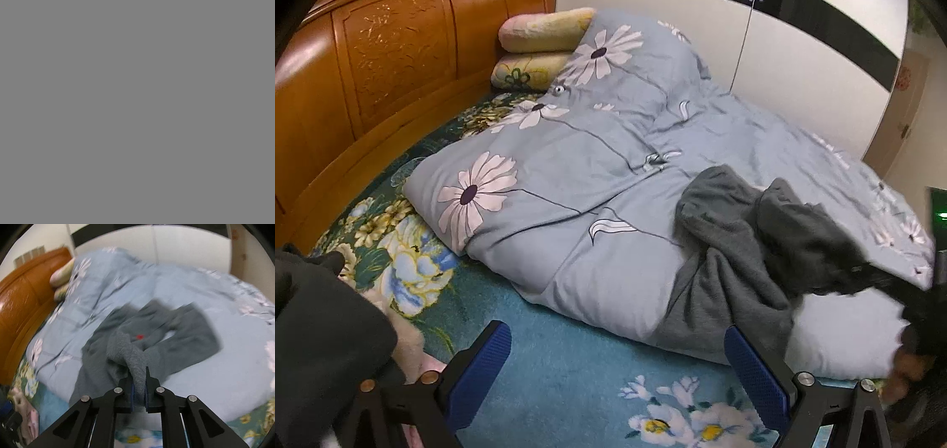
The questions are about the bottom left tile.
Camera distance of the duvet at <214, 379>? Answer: 16.6 centimeters
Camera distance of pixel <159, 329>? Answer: 23.8 centimeters
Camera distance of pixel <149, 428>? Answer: 14.1 centimeters
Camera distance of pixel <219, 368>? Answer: 17.7 centimeters
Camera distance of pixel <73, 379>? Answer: 22.9 centimeters
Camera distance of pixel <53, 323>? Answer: 37.0 centimeters
